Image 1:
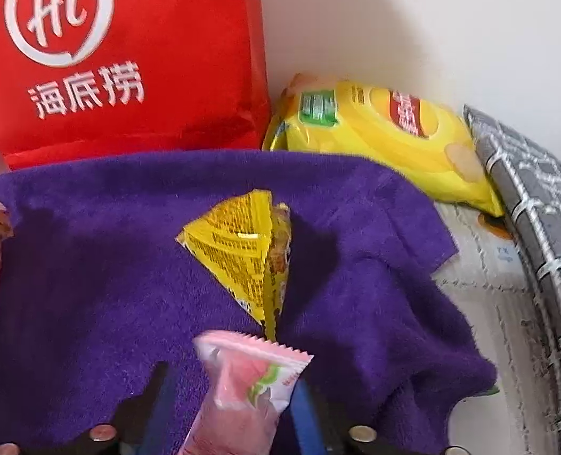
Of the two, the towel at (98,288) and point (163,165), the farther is point (163,165).
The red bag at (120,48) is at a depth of 15.4 cm.
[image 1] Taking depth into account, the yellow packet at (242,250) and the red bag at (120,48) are 13.8 cm apart.
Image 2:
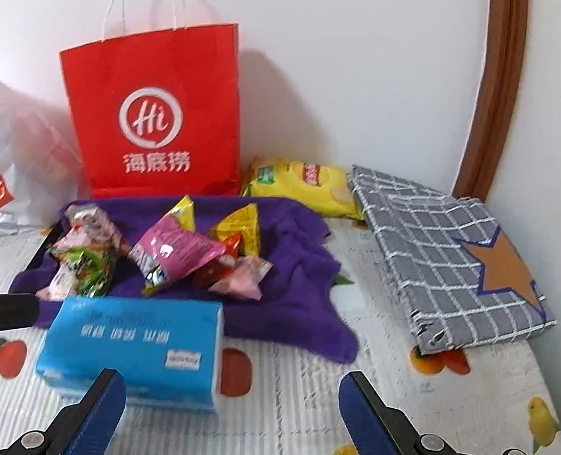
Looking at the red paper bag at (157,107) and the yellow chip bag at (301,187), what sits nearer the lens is the red paper bag.
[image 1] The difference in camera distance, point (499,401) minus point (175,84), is -4.5 cm.
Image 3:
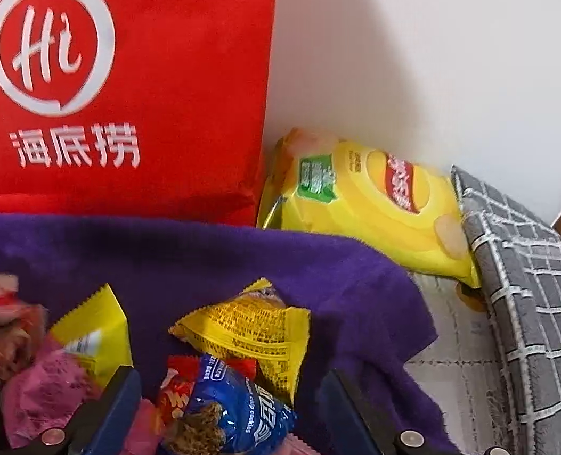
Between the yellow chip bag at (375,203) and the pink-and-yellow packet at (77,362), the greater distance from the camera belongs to the yellow chip bag.
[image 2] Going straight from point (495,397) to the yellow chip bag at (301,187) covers 37.9 cm.
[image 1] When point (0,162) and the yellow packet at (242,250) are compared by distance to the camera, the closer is the yellow packet at (242,250).
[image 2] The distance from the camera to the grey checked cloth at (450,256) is 42.7 cm.
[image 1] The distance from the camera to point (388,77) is 27.9 cm.
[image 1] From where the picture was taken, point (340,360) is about 13.0 cm away.
